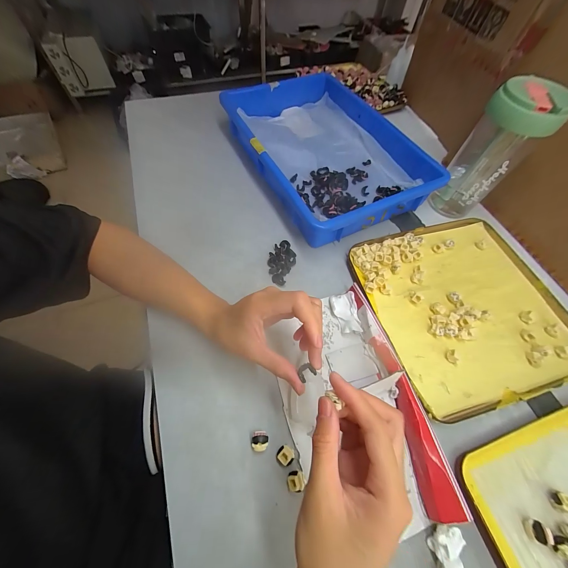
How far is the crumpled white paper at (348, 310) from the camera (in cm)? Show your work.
Opposite edges: (348, 291), (359, 334)
Real size ~ 5.6 cm
Apparent size = sqrt((359 - 348)**2 + (334 - 291)**2) = 44 px
Focal length ~ 240 px
Depth = focal length * real size / apparent size = 240 * 5.6 / 44 = 30.5 cm
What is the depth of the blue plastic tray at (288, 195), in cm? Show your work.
Opposite edges: (220, 94), (449, 178)
Real size ~ 43.3 cm
Apparent size = sqrt((449 - 220)**2 + (178 - 94)**2) = 244 px
Depth = focal length * real size / apparent size = 240 * 43.3 / 244 = 42.6 cm
